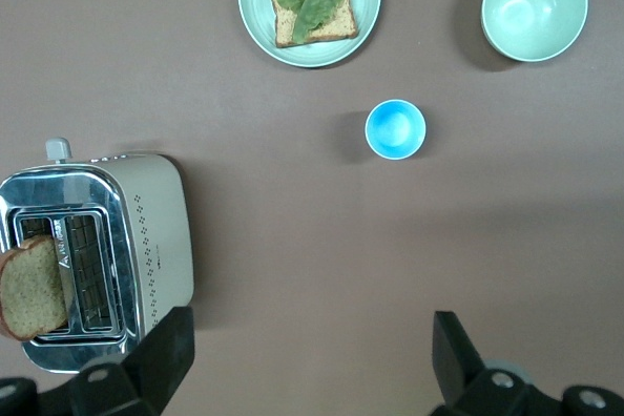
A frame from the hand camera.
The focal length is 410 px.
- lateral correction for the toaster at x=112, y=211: left: 25 cm
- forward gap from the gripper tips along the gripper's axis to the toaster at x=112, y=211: 29 cm
